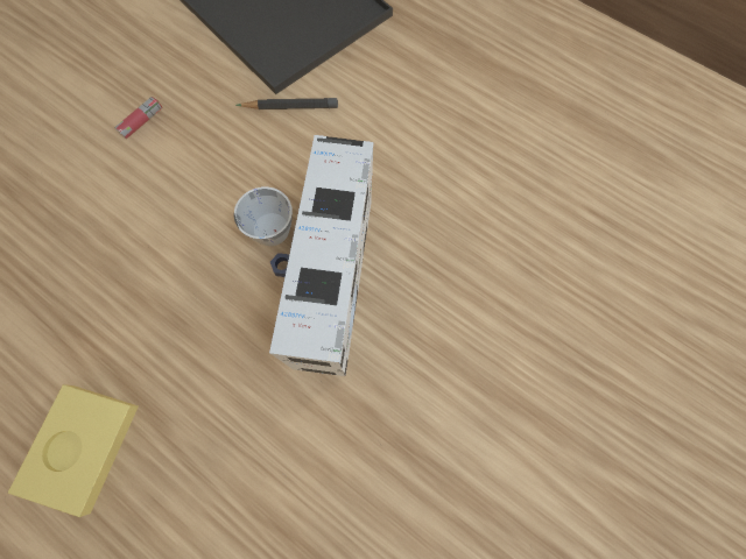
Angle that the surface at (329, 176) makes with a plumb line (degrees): 90
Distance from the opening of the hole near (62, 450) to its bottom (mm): 6
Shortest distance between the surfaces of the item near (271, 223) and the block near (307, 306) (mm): 20
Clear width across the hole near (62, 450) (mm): 30
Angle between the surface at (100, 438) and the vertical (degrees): 90
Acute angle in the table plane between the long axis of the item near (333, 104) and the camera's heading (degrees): 83
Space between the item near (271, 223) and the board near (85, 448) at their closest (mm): 166
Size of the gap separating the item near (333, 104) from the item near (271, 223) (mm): 115
